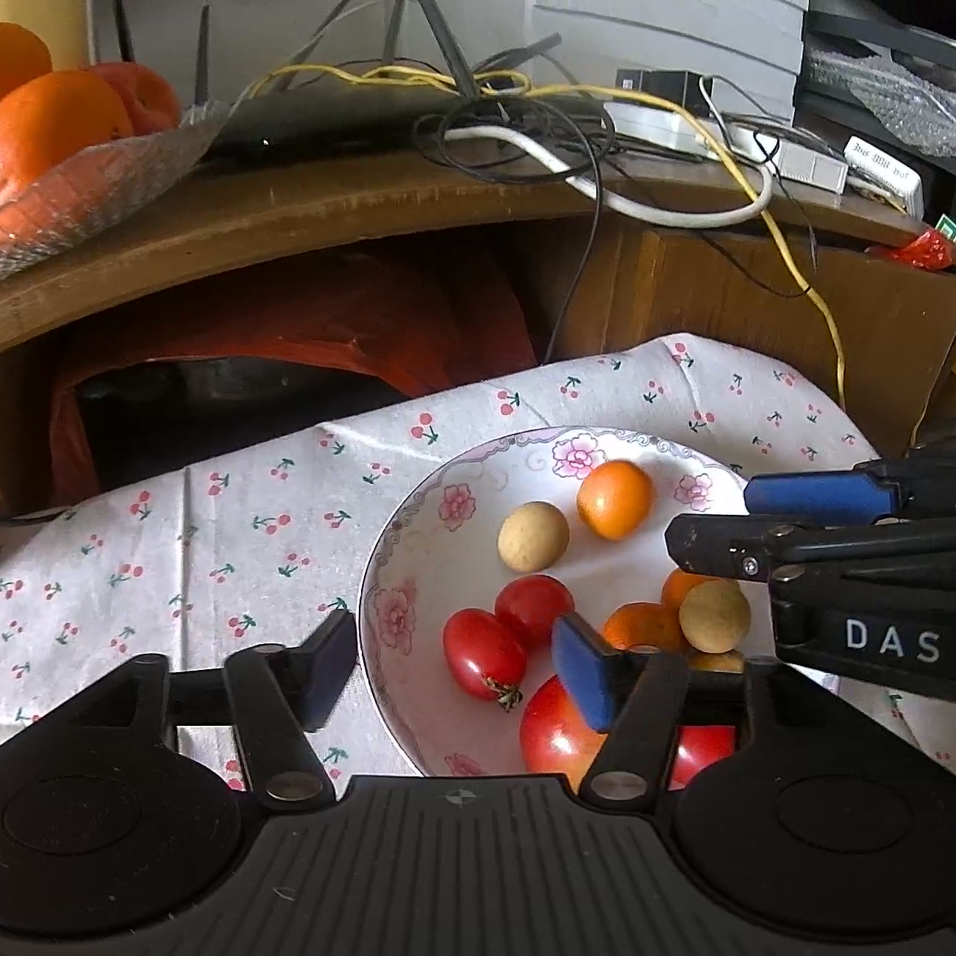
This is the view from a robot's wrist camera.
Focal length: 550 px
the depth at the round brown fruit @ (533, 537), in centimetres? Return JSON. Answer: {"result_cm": 21}
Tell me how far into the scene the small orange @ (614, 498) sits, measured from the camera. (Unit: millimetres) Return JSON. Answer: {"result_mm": 214}
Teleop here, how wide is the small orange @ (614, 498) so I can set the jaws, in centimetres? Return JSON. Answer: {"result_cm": 3}
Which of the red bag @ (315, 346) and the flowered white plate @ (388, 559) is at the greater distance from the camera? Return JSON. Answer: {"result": "red bag"}
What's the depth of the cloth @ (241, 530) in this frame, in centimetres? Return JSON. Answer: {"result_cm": 24}
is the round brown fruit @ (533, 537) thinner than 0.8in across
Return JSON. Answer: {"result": false}
